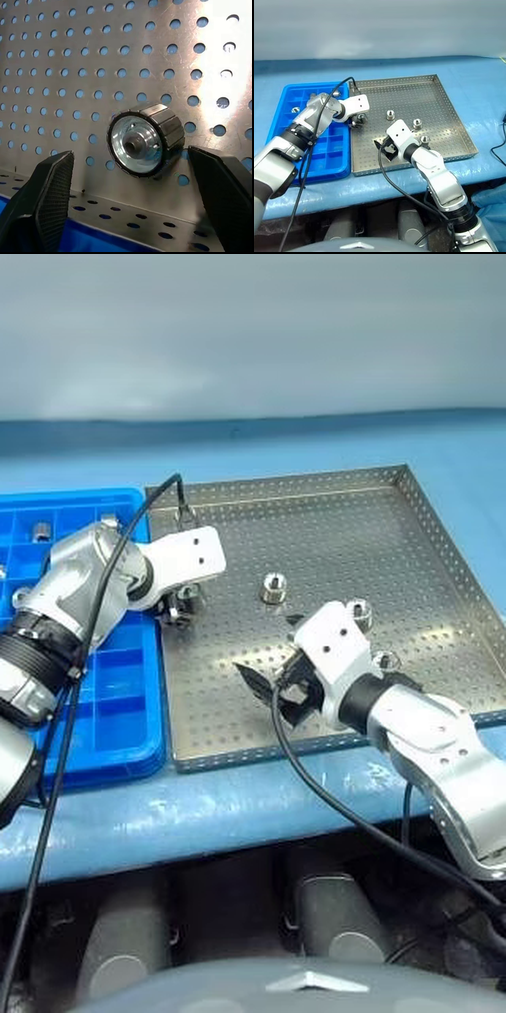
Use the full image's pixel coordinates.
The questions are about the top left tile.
distance from camera to the metal roller at x=146, y=139? Give it in m. Format: JSON
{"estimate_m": 0.107}

Distance between the metal roller at x=146, y=139 and the point at x=3, y=109 please
Give it in m. Format: JSON
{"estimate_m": 0.143}

Which lies at a shorter distance from the camera: the point at x=196, y=173 or the point at x=134, y=55? Format: JSON
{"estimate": "point at x=196, y=173"}

